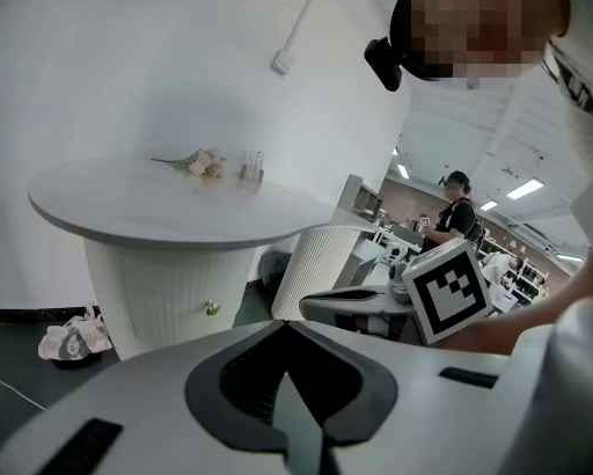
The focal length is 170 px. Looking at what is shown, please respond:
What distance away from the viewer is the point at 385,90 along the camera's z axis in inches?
51.33

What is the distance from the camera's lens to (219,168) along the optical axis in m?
0.506

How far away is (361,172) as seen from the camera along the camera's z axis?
1.622 metres

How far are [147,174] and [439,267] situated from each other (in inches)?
18.56

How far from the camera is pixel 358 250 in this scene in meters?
1.595

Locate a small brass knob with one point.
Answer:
(212, 309)

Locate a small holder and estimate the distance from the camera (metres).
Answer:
(254,170), 0.747 metres

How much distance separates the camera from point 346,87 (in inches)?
38.09

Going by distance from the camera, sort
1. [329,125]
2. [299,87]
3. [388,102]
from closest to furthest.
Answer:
[299,87]
[329,125]
[388,102]

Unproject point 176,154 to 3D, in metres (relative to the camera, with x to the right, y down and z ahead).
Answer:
(-0.449, -0.313, 0.541)

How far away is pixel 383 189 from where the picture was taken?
231.49 inches

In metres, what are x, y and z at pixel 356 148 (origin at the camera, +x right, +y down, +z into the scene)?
(0.518, -0.763, 1.375)

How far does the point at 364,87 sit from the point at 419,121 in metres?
2.133

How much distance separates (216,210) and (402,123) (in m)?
2.691

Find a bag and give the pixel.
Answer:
(73, 340)

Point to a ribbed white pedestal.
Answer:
[170, 286]

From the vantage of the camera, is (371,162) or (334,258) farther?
(371,162)

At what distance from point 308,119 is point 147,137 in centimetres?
81.4

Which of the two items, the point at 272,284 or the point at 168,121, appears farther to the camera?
the point at 272,284

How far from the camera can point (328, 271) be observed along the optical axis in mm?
912

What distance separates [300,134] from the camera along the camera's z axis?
90.9 cm
